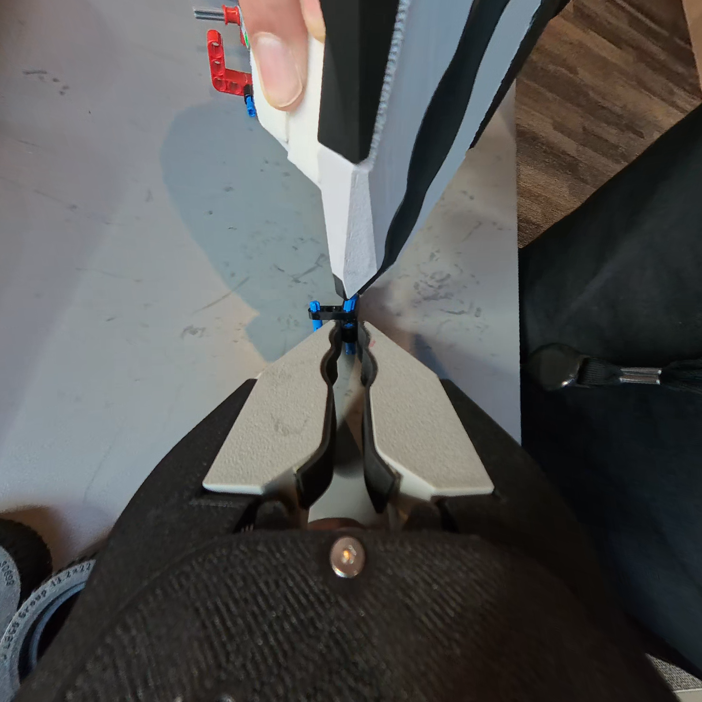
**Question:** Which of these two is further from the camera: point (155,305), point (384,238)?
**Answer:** Point (155,305), I'd say.

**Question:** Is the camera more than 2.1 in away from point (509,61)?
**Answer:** yes

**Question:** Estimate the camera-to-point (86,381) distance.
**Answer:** It's 4.6 in away.

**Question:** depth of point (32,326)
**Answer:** Around 4.6 in.

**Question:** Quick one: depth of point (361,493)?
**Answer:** About 5.5 in.

